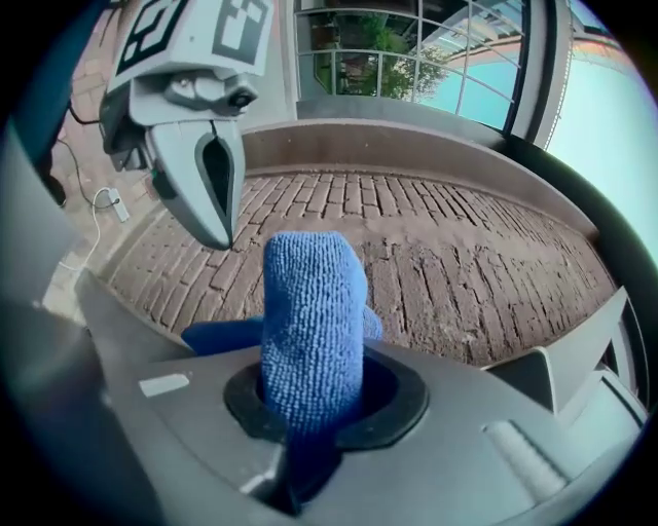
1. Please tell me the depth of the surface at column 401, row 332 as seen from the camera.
26.4 centimeters or so.
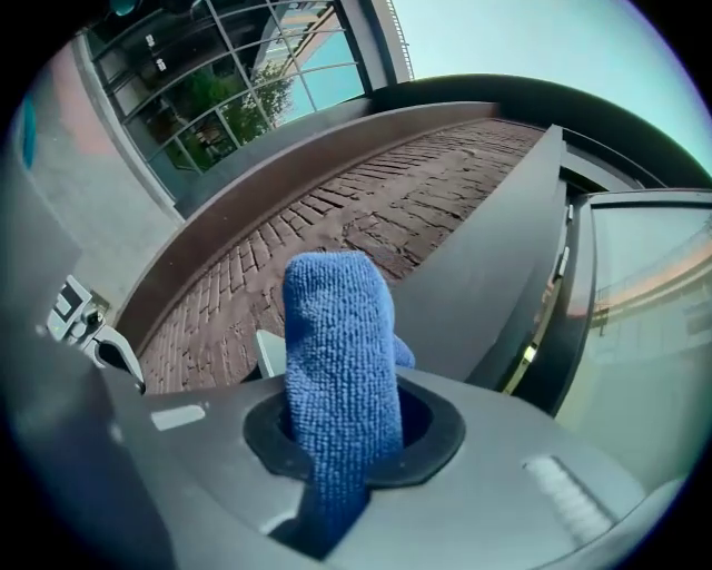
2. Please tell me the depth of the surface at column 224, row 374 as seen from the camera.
32.9 centimeters or so.
